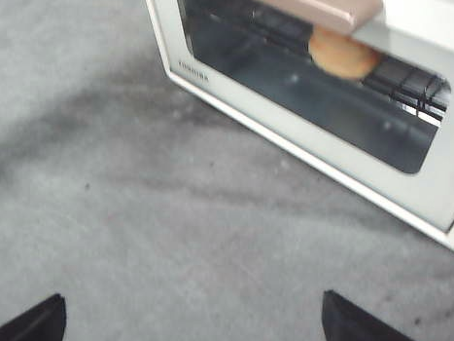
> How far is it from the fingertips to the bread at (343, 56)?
About 9.6 in
